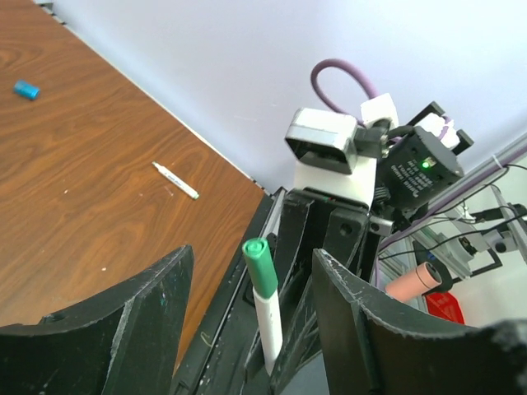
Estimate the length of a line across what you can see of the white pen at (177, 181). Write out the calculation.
Actual size ≈ 11.4 cm
Edge pixels: (152, 162), (198, 197)
Apparent size = sqrt((198 - 152)^2 + (197 - 162)^2) = 58 px
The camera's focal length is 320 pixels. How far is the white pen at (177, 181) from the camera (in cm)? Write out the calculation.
Depth = focal length * actual size / apparent size = 320 * 11.4 / 58 = 62.9 cm
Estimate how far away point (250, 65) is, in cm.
74.3
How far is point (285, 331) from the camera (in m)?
0.22
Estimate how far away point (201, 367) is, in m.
0.45
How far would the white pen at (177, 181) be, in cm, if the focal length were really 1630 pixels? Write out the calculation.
Depth = focal length * actual size / apparent size = 1630 * 11.4 / 58 = 320.4 cm
